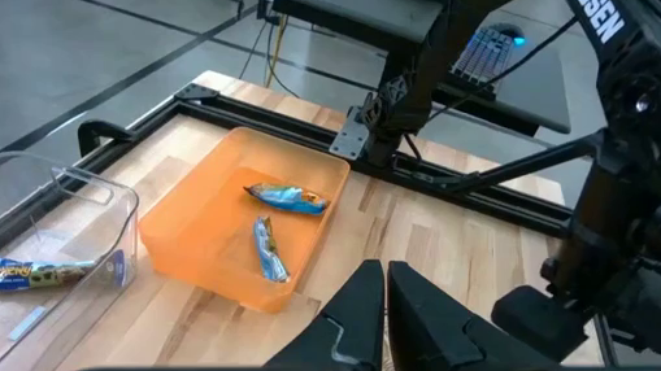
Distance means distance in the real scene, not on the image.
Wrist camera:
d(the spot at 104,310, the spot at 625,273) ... 19.2 in.
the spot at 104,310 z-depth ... 17.4 in.
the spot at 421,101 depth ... 23.9 in.
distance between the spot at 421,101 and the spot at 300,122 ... 10.1 in.
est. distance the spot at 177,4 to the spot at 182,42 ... 28.9 in.
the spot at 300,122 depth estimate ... 30.8 in.
